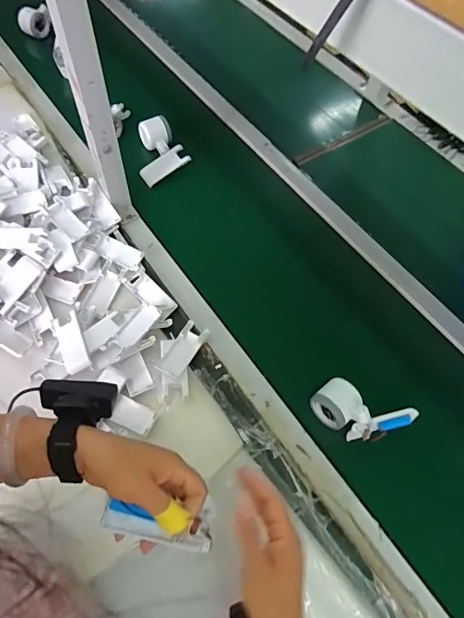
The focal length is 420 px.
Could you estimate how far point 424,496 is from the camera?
0.672m

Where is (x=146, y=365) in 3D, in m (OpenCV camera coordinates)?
(-0.132, 0.088, 0.647)

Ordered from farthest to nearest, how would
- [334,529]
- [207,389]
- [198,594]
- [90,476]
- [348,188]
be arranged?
[348,188] > [207,389] > [334,529] > [198,594] > [90,476]

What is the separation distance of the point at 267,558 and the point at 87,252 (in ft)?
1.827

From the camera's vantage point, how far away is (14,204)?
0.744m

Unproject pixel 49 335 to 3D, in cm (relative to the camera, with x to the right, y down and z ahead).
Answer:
(-28.9, 4.2, 65.9)

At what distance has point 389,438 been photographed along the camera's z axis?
2.426 feet

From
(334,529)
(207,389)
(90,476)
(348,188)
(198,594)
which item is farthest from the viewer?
(348,188)

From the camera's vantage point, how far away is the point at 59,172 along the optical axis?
0.812 metres

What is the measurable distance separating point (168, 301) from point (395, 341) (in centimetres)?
43.0

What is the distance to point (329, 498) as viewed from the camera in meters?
0.583

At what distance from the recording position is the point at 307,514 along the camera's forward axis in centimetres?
57.1

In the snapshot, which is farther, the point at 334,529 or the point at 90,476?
the point at 334,529

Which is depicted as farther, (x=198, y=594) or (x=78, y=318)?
(x=78, y=318)

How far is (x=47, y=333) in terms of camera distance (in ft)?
2.167

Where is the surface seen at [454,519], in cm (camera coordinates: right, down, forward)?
(33.0, 31.3, 63.5)

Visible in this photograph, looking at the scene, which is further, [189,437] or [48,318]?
[48,318]

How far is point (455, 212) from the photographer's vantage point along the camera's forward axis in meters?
0.912

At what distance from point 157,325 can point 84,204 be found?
273mm

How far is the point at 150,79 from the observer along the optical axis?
1.075 m

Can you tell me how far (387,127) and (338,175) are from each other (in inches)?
6.27

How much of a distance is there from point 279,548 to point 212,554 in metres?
0.186

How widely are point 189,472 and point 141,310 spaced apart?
0.344m
